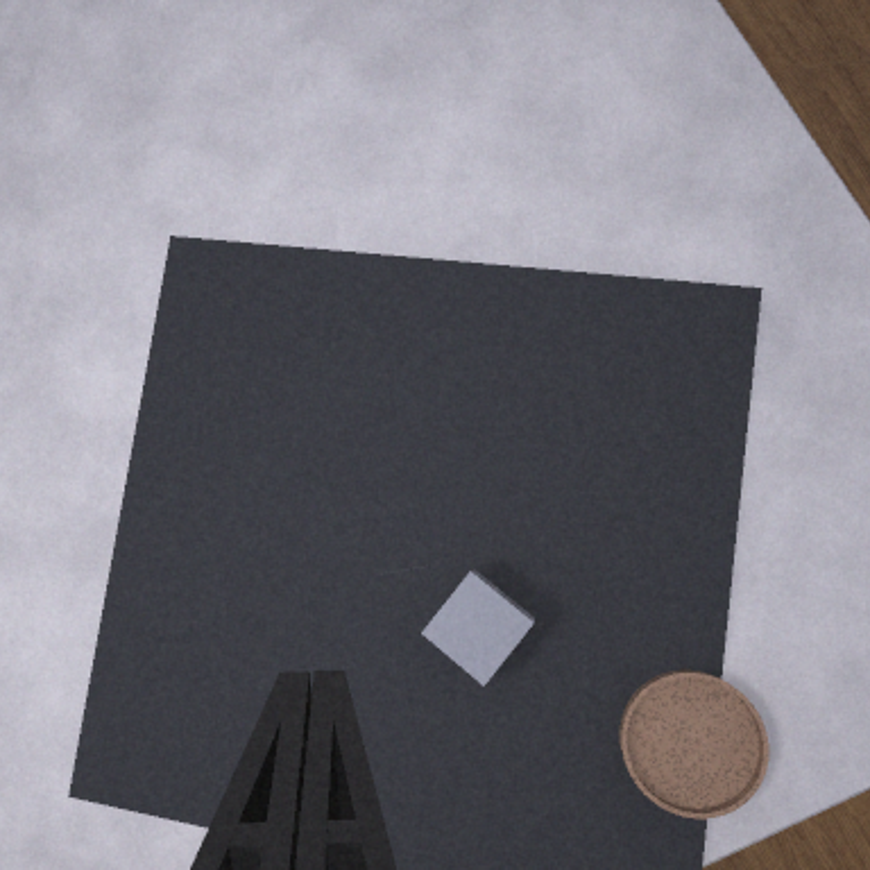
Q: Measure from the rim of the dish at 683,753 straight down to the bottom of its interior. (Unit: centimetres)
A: 0.9
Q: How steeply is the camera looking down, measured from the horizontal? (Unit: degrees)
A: 80
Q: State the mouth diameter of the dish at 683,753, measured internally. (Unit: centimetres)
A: 6.6
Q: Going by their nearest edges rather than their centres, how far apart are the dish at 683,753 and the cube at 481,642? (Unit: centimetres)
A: 6.4
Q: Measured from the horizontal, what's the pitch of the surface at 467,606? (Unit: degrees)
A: 0
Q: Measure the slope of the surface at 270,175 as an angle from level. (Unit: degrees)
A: 0
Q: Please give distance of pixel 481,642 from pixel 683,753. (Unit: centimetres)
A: 12.2
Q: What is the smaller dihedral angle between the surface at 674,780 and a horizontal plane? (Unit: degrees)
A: 0
